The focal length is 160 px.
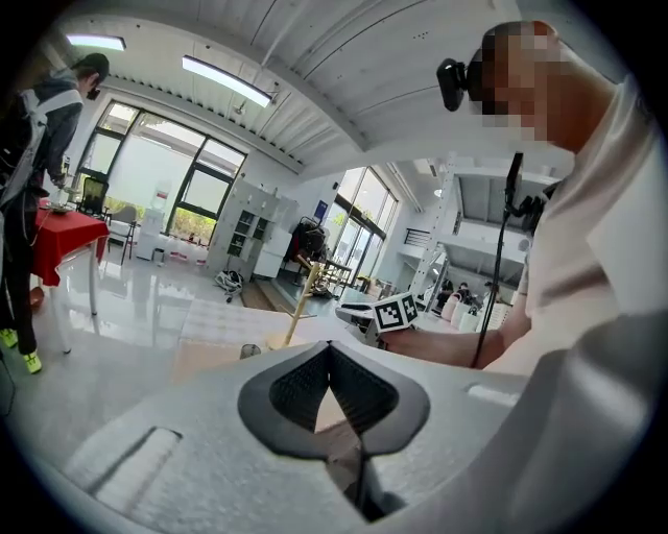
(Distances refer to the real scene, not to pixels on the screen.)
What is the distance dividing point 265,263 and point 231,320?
2618 millimetres

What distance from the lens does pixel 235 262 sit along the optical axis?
8.849 ft

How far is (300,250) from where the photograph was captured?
10.963 feet

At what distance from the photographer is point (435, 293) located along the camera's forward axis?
110.0cm

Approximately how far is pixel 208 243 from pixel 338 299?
121.32 inches

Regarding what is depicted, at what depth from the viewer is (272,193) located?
283.6 centimetres

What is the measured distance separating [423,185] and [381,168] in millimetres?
1890

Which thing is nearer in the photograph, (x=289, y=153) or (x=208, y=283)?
(x=208, y=283)

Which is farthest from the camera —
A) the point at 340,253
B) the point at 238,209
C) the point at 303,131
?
the point at 340,253

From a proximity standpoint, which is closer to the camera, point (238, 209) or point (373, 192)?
point (238, 209)

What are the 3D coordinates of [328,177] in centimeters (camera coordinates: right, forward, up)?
(-8.3, 382.9, 230.6)

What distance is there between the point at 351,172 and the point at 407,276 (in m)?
5.331

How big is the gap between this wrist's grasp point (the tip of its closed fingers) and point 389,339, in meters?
0.264

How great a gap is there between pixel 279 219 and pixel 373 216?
12.331 ft

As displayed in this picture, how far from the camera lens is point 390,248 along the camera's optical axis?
20.328ft

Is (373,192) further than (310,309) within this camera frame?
Yes

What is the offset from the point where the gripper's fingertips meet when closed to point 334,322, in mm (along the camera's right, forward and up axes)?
(12, 856, -311)

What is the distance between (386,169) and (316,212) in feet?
10.249

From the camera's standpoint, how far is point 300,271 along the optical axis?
3451 mm

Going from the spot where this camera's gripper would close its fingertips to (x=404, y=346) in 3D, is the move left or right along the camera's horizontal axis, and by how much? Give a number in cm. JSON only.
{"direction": "right", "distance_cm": 15.0}

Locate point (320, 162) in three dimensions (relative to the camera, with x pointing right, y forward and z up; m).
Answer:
(-0.205, 2.768, 2.030)

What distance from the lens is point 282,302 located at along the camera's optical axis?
2.363 metres

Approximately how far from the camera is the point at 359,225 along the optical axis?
5342mm

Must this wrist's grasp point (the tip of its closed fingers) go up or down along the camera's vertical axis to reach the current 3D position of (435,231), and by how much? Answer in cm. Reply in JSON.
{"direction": "up", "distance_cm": 22.9}

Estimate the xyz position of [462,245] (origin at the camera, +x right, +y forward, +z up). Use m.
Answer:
(0.610, 0.607, 0.092)

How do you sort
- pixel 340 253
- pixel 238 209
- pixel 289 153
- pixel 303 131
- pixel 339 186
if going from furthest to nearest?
pixel 340 253, pixel 339 186, pixel 289 153, pixel 238 209, pixel 303 131

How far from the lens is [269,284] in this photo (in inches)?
118.30
